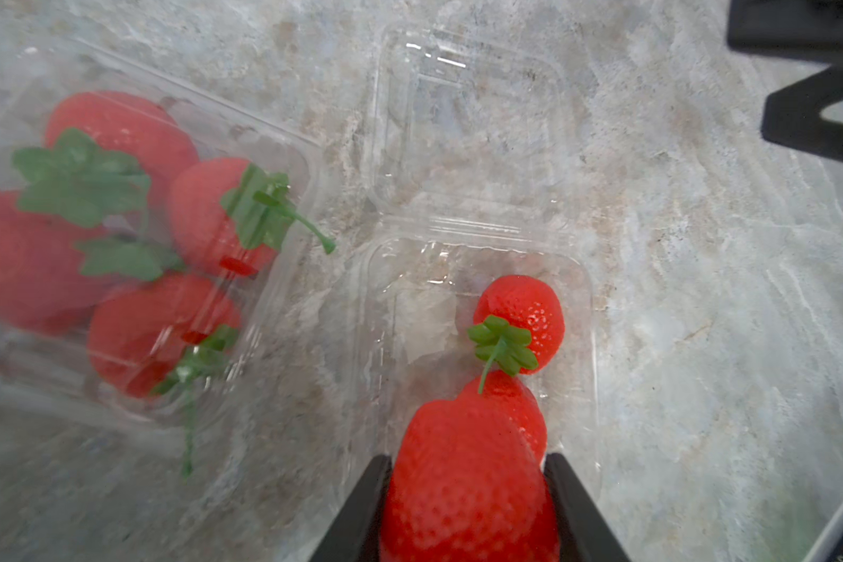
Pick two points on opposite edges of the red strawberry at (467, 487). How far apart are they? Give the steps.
Actual size ≈ 3.6 cm
Opposite edges: (389, 487), (546, 487)
Size in pixels = 546 − 389 = 157 px
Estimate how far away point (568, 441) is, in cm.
17.4
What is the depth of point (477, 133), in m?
0.19
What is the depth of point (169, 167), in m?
0.12
